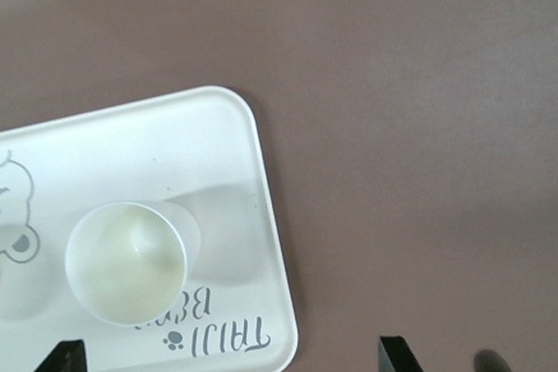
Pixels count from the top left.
To line the gripper up with the tray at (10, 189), it should move 19.0 centimeters to the left and 1.4 centimeters up.
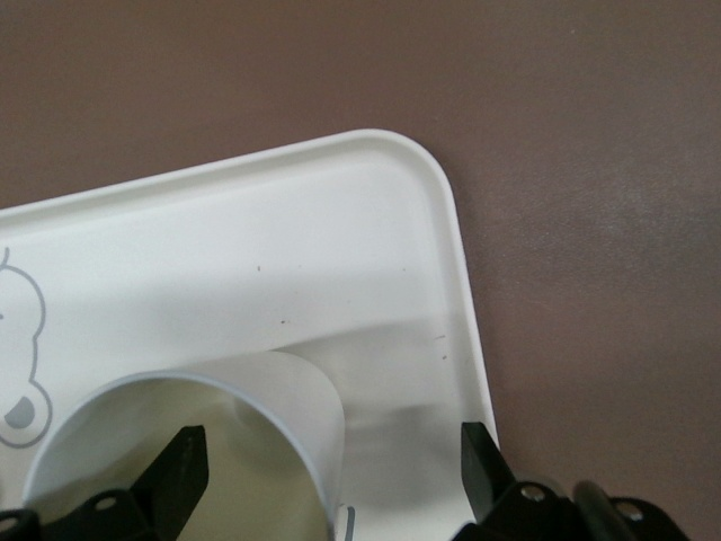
To line the gripper up with the cup, it should move 1.5 centimeters to the left and 2.9 centimeters up.
